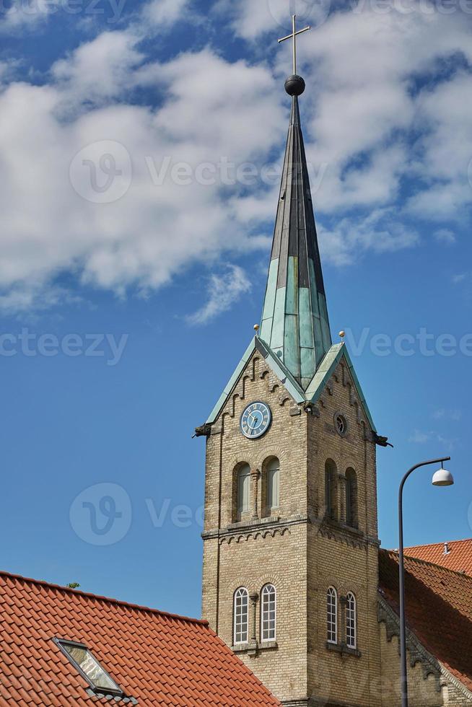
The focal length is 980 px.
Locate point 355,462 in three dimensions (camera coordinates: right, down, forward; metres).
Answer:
(4.42, 4.02, 36.09)

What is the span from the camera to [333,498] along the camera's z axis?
34.7 metres

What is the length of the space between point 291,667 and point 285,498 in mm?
5606

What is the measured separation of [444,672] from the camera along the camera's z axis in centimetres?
3147

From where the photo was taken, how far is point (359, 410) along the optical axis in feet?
121

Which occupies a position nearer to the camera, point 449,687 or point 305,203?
point 449,687

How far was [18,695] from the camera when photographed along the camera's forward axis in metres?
22.0

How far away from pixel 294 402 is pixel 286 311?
4.58 meters

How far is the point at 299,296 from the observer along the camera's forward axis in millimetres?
38062

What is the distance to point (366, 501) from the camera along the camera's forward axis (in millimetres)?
35875

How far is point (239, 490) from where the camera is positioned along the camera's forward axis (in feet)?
116

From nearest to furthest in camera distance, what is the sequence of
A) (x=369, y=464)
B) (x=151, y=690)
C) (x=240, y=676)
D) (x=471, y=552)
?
(x=151, y=690) < (x=240, y=676) < (x=369, y=464) < (x=471, y=552)

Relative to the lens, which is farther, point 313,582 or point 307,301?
point 307,301

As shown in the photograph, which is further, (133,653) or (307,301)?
(307,301)

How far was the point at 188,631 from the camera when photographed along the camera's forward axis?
31.7 metres

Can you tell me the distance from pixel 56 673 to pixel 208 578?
1122 centimetres

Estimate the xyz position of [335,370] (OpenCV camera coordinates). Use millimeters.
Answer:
(3686, 630, 36219)

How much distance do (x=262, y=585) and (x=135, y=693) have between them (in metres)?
8.40

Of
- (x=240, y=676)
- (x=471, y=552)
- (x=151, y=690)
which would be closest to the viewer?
(x=151, y=690)

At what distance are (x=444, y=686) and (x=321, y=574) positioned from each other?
5.22 meters

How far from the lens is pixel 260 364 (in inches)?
1431

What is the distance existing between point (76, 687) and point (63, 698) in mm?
743

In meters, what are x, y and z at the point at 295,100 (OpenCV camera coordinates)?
(2.56, -10.89, 41.97)
